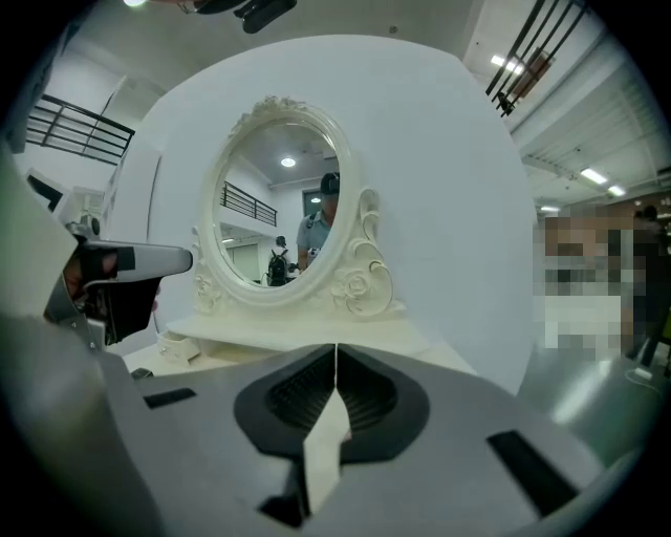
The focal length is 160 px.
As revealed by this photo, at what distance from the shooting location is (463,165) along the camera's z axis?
318mm

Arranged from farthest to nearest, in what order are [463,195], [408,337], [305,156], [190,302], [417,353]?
[190,302] → [305,156] → [463,195] → [408,337] → [417,353]

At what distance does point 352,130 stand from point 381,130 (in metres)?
0.08

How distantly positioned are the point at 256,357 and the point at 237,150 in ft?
2.17

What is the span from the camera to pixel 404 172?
1.117 feet

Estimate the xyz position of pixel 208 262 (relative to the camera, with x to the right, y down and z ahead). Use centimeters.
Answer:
(-39.4, -0.5, 41.4)

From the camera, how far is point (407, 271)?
1.131 feet

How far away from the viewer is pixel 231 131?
0.39 meters

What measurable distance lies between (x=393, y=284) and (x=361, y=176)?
10.60 inches

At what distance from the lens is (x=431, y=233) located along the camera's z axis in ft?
1.10

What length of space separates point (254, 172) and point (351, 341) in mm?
557

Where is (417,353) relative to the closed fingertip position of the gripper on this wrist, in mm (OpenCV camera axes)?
(145, 96, 117)

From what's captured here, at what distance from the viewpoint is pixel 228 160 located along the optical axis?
1.423 ft

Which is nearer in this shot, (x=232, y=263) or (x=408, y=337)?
(x=408, y=337)

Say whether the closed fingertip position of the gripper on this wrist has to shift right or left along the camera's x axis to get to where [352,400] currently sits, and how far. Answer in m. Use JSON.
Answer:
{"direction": "right", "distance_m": 0.019}

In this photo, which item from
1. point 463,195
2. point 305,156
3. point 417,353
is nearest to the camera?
point 417,353

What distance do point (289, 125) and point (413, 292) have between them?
61.7cm

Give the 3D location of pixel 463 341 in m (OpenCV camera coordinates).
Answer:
(0.340, 0.203, 0.323)

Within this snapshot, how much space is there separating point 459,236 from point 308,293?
1.300 ft

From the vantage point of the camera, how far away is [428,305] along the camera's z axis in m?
0.34

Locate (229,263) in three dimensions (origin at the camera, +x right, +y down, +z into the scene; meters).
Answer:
(-0.329, -0.002, 0.438)

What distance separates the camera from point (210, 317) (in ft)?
1.41

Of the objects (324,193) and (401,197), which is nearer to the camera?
(401,197)

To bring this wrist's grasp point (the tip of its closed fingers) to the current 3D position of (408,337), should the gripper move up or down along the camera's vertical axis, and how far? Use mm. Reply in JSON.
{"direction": "down", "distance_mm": 88}

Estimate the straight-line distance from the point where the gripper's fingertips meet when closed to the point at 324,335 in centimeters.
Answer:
23.6

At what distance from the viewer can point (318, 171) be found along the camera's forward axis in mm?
400
